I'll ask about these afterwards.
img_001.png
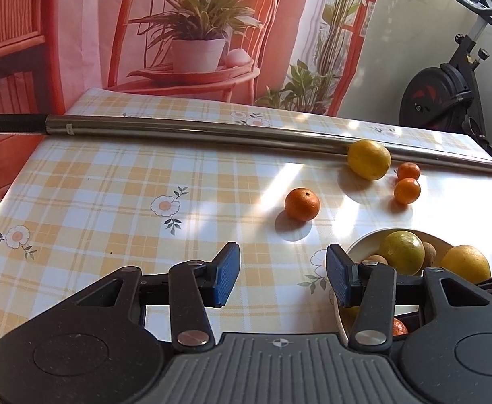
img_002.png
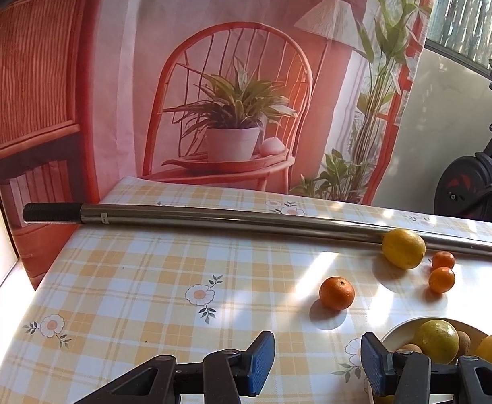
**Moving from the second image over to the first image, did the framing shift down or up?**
down

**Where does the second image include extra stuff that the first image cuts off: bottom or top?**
top

